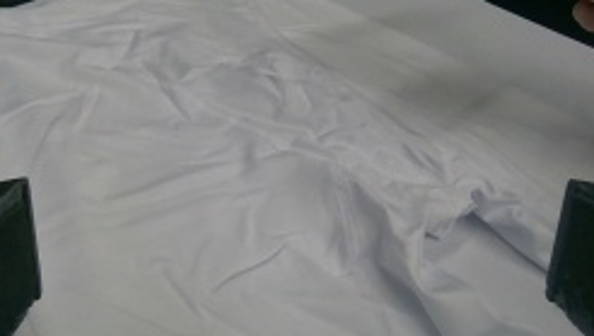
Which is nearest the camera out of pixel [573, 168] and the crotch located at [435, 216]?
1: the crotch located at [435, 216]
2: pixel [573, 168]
1
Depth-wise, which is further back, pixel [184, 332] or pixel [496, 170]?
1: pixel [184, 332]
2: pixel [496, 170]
2
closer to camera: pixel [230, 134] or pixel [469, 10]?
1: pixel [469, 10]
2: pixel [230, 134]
2
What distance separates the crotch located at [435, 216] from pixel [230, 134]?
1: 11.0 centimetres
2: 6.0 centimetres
1
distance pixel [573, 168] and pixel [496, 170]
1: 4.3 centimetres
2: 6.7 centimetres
2
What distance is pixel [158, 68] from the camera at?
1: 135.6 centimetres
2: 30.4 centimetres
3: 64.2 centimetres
2
